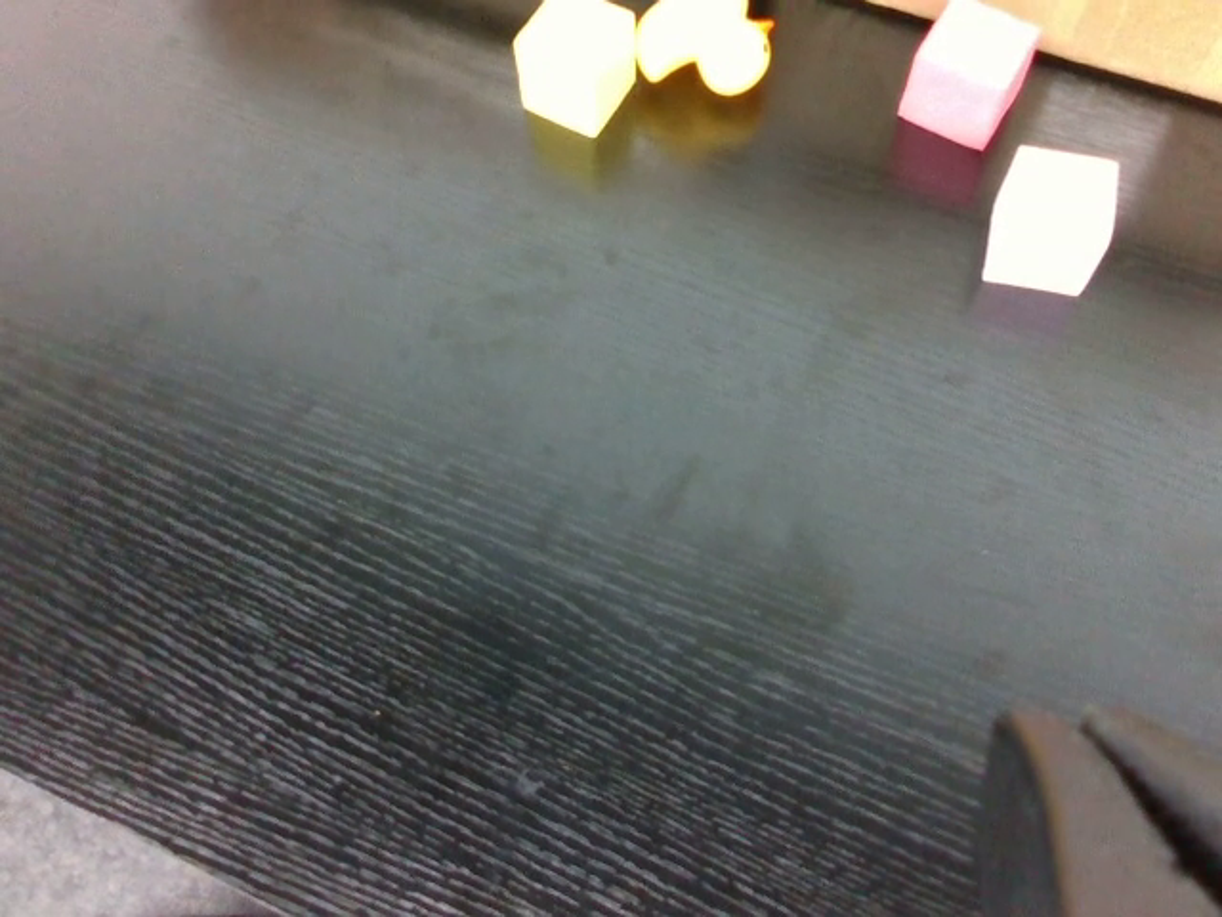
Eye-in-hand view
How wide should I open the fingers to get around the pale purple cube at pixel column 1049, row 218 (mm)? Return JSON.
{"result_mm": 44}

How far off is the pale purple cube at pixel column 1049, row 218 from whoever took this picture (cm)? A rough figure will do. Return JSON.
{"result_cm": 43}

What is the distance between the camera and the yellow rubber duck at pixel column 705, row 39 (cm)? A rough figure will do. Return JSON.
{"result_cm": 49}

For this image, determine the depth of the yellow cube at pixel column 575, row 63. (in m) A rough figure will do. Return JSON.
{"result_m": 0.47}

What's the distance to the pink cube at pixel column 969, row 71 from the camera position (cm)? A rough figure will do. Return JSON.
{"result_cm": 46}

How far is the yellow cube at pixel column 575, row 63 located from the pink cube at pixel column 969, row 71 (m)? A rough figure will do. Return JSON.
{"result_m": 0.16}

